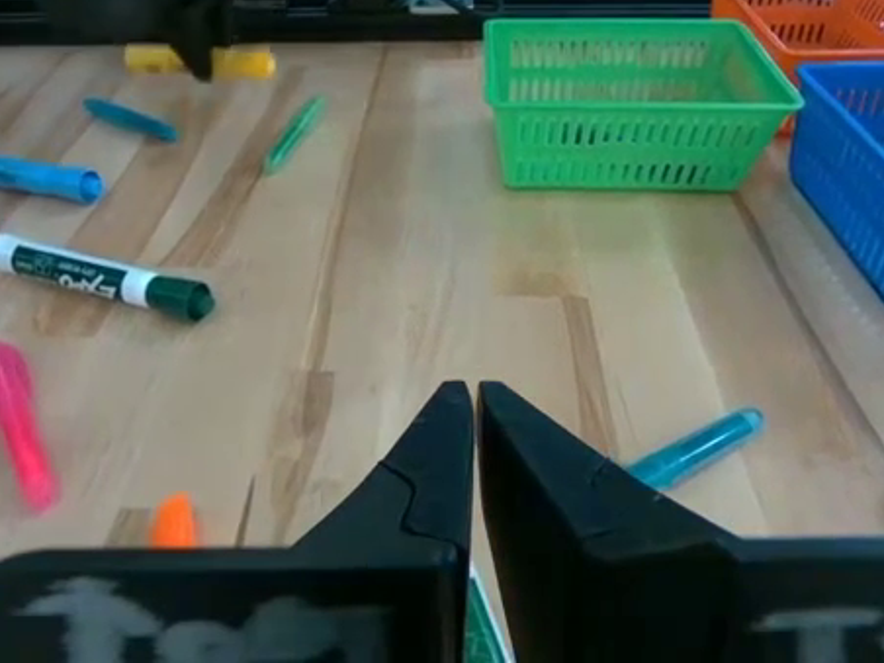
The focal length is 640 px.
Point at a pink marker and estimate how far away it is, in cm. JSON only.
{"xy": [6, 376], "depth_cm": 25.2}
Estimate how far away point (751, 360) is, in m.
0.260
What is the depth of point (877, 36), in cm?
42.4
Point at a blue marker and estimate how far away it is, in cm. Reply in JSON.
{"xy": [38, 176], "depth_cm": 34.9}
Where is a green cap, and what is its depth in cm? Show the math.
Pixel: (180, 298)
Edge pixels: (145, 292), (214, 305)
Apparent span = √((214 − 145)² + (305 − 292)²) = 70 px
Physical span ≈ 3.0 cm
Distance = focal length × physical span ÷ apparent span = 640 × 3.0 ÷ 70 = 27.4 cm
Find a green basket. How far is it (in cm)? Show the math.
Pixel: (642, 104)
Edge pixels: (491, 105), (800, 105)
Apparent span = 800 − 491 = 309 px
Physical span ≈ 14.5 cm
Distance = focal length × physical span ÷ apparent span = 640 × 14.5 ÷ 309 = 30.0 cm
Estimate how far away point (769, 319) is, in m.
0.277
